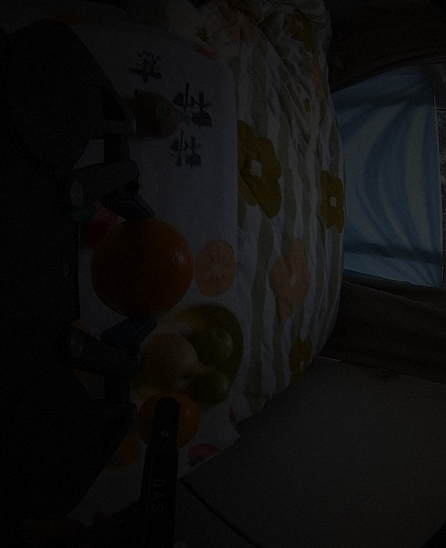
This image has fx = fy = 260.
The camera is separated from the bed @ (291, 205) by 80.9 centimeters.
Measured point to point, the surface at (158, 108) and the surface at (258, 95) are 63.6 centimeters apart.
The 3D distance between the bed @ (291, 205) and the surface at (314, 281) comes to 37.0 centimeters.
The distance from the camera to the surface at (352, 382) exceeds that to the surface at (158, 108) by 89.1 centimeters.
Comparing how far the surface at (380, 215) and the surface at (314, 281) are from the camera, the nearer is the surface at (314, 281).
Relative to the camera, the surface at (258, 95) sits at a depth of 68.3 centimeters.
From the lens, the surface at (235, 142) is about 37.2 centimeters away.
